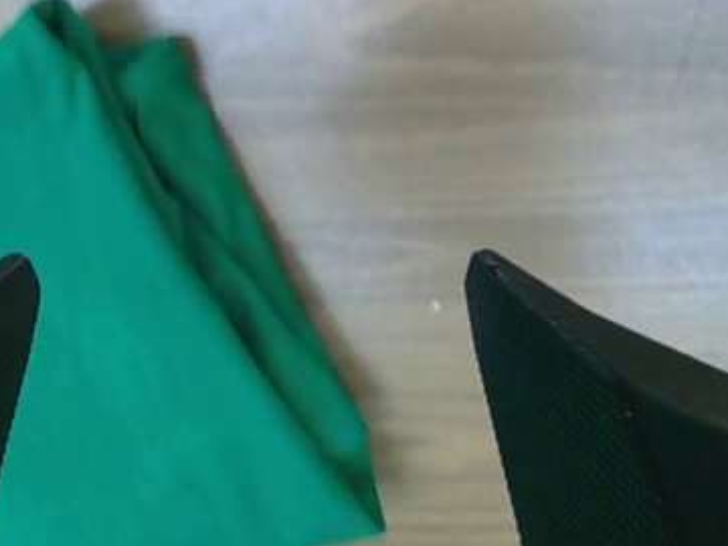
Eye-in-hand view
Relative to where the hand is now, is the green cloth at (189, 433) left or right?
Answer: Hmm, left.
